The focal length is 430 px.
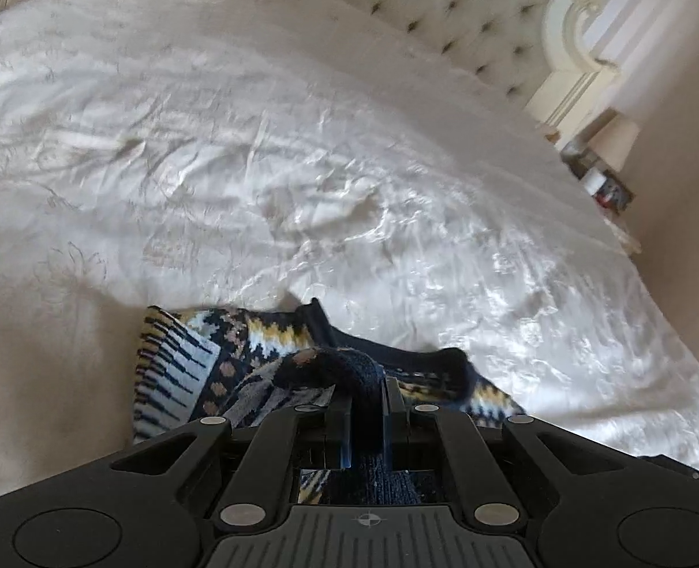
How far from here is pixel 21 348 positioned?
0.238 m

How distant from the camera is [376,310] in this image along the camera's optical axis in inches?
17.94

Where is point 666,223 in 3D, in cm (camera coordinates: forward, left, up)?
(183.2, -169.6, 33.3)

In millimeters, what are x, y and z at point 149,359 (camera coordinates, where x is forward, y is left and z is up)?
(268, 137, -51)

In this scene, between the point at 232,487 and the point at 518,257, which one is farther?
the point at 518,257

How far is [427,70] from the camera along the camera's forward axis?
45.91 inches

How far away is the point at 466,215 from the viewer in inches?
29.01

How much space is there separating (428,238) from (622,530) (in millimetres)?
573

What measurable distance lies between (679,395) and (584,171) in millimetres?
1369

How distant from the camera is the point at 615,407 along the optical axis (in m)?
0.542

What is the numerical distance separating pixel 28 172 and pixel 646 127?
2.180 meters

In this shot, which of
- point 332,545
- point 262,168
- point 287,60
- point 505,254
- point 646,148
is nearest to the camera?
point 332,545

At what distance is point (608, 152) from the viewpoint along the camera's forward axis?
61.92 inches

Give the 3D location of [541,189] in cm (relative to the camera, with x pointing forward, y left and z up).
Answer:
(105.4, -51.4, 25.7)

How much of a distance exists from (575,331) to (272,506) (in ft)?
2.333

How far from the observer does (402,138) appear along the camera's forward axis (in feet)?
2.739

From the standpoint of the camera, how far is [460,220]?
708mm

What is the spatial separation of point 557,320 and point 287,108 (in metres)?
0.572

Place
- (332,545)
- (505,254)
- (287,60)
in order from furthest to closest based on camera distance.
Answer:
(287,60), (505,254), (332,545)

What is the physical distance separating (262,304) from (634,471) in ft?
1.139

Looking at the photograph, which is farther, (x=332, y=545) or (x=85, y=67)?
(x=85, y=67)

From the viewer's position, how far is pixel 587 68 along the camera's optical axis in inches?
55.23

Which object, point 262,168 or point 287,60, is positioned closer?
point 262,168
